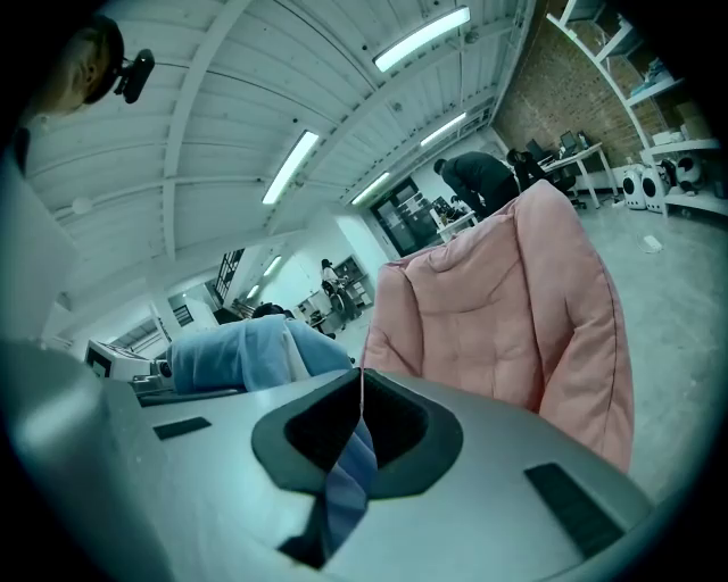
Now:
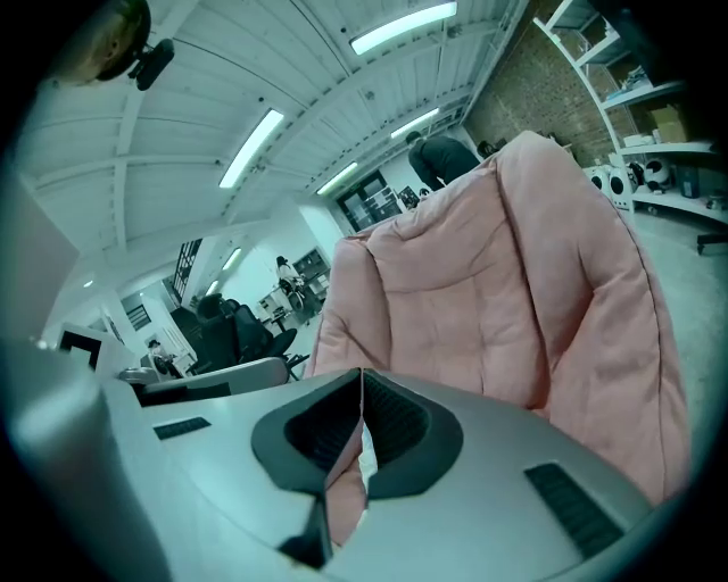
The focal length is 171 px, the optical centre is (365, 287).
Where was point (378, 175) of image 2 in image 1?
[409, 182]
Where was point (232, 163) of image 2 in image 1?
[274, 181]
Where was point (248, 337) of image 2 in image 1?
hidden
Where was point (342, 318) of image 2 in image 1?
[385, 333]
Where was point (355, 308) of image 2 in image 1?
[395, 325]
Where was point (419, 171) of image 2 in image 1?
[454, 186]
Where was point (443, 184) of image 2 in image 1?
[476, 199]
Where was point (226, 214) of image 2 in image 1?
[268, 225]
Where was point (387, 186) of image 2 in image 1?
[419, 192]
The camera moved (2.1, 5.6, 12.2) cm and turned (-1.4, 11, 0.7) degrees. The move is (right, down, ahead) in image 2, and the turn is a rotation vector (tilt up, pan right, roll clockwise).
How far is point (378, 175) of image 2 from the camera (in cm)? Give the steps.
Same point in image 1: (409, 182)
Lens distortion: too large to triangulate
Estimated depth ≈ 418.2 cm
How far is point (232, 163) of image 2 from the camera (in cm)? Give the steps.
Same point in image 1: (274, 181)
Lens distortion: too large to triangulate
Estimated depth ≈ 143.6 cm
